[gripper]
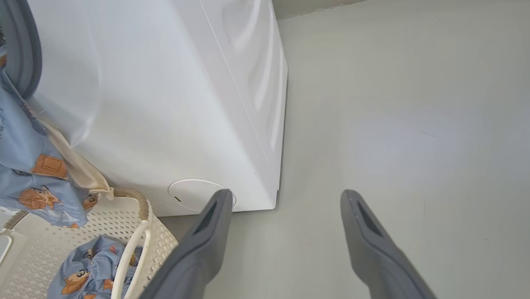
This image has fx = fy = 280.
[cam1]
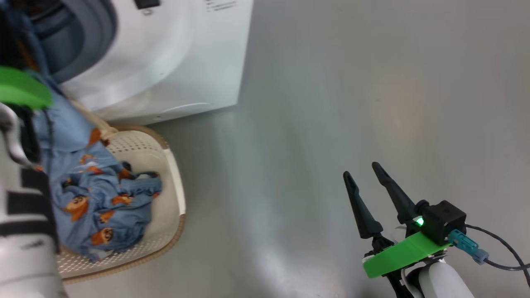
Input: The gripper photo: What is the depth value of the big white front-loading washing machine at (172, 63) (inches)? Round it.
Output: Around 10 inches
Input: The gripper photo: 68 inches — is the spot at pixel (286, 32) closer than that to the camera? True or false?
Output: True
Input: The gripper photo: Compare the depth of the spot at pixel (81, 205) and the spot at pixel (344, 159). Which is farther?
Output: The spot at pixel (344, 159)
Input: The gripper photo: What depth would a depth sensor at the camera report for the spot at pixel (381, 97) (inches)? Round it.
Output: Around 23 inches
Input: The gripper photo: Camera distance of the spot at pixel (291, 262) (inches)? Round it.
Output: Around 17 inches
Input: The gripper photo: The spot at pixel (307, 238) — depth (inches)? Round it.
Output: Around 17 inches
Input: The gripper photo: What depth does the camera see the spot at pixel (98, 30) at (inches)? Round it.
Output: Around 9 inches
